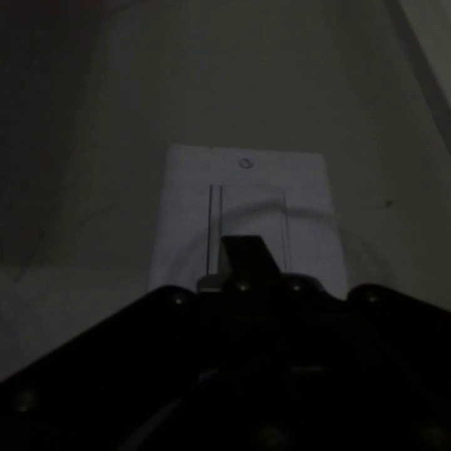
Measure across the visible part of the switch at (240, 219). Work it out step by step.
True span: about 8.2 cm
Opposite edges: (158, 216), (337, 223)
Span in pixels = sqrt((337 - 158)^2 + (223 - 216)^2) = 179 px
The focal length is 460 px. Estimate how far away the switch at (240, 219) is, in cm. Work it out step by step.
Distance = focal length * true span / span in pixels = 460 * 8.2 / 179 = 21.1 cm
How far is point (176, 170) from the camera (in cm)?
22.8
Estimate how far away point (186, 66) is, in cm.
29.1
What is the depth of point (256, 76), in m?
0.286
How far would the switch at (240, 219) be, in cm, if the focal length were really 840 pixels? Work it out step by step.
Distance = focal length * true span / span in pixels = 840 * 8.2 / 179 = 38.5 cm
